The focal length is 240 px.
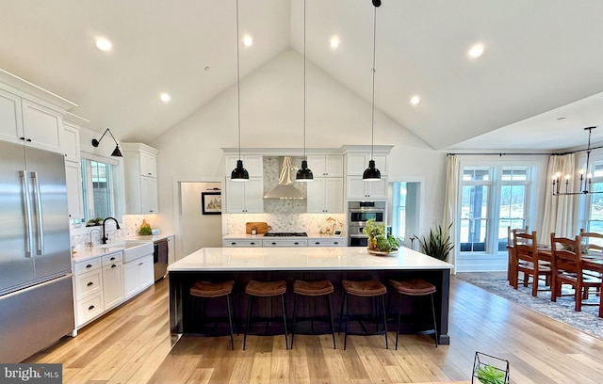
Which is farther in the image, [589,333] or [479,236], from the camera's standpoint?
[479,236]

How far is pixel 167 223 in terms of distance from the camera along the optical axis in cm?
540

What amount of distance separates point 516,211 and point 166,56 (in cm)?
765

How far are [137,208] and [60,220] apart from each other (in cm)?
216

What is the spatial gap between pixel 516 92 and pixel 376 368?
12.1ft

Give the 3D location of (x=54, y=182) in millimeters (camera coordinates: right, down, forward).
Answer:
(-2641, -106, 2609)

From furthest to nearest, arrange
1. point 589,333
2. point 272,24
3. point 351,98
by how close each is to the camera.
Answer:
point 351,98 > point 272,24 > point 589,333

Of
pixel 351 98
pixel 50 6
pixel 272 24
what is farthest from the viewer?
pixel 351 98

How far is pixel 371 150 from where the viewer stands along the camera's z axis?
193 inches

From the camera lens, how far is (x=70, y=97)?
10.8 ft

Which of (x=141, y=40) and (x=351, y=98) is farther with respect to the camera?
(x=351, y=98)

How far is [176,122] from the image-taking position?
17.4 feet

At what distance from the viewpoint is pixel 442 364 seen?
2410 millimetres

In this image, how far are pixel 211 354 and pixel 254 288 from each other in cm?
79

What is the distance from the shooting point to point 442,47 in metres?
3.07

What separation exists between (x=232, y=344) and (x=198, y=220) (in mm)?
3874

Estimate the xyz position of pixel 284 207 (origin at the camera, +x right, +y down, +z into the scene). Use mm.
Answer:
(-390, 348, 5469)

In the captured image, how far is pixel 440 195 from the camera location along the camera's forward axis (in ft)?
18.3

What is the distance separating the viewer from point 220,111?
5.41 metres

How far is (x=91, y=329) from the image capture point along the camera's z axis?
3.02 m

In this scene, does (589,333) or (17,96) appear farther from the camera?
(589,333)

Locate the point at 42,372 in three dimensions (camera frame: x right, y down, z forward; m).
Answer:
(-2.39, 1.67, 2.26)

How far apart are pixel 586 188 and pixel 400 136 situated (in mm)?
3780
